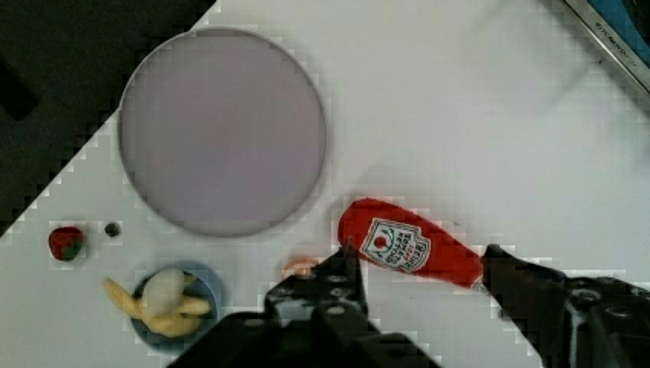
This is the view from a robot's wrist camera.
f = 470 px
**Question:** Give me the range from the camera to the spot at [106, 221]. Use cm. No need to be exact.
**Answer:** 56 cm

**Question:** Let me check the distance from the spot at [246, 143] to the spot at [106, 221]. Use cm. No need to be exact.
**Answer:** 19 cm

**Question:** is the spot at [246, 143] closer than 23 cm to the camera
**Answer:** no

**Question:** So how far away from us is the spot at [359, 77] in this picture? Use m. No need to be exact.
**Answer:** 0.58 m

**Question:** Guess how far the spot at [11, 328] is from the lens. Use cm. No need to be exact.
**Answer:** 55 cm

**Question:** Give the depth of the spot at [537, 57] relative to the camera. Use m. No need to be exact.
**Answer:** 0.60 m

